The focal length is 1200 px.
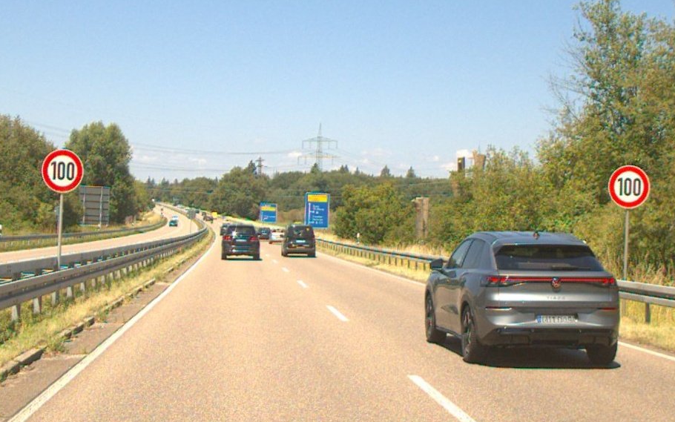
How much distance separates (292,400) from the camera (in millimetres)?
10774

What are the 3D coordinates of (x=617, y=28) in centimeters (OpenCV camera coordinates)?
(929, -580, 4059)

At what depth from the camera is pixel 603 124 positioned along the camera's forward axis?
132ft

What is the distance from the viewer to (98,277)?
90.9ft

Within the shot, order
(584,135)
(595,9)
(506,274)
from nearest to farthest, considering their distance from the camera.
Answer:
(506,274) → (595,9) → (584,135)

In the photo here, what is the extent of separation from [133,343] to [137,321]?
3794 mm

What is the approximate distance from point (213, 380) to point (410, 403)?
7.81ft

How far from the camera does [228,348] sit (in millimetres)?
15410

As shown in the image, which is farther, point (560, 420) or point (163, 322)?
point (163, 322)

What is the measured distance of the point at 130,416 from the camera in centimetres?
962

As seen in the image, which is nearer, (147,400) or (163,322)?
(147,400)

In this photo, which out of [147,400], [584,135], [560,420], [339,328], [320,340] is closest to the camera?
[560,420]

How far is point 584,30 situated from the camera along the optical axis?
139 feet

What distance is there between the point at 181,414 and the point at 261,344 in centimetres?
626

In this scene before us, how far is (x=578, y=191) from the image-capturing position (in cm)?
3928

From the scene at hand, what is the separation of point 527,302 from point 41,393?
5166 millimetres

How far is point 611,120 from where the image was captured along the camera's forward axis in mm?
40616

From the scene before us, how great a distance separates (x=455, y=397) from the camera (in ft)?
36.4

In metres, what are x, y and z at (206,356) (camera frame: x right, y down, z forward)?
(-1.59, 1.68, 14.43)

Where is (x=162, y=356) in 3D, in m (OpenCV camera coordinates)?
(-2.11, 1.68, 14.36)

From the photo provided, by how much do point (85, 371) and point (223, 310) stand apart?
10.0 metres

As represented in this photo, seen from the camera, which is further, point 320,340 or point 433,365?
point 320,340

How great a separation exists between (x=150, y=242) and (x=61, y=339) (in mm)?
30273
